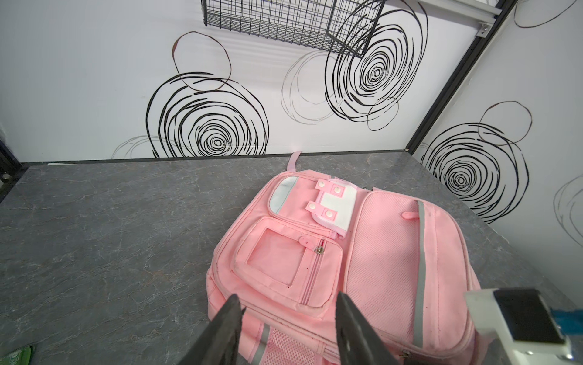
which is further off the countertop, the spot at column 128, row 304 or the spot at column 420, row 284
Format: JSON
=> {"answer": "spot at column 420, row 284"}
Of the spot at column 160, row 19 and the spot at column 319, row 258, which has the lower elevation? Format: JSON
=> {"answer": "spot at column 319, row 258"}
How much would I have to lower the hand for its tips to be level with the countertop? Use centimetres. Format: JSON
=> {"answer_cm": 26.4}
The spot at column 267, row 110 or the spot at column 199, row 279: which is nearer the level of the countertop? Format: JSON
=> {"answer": "spot at column 199, row 279"}
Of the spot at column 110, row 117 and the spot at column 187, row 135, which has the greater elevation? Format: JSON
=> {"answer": "spot at column 110, row 117"}
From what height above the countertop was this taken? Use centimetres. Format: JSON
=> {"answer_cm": 36.4}
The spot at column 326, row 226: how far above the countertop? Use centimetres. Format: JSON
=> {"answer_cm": 9.4}
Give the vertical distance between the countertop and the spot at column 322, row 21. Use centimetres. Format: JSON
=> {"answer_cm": 32.2}
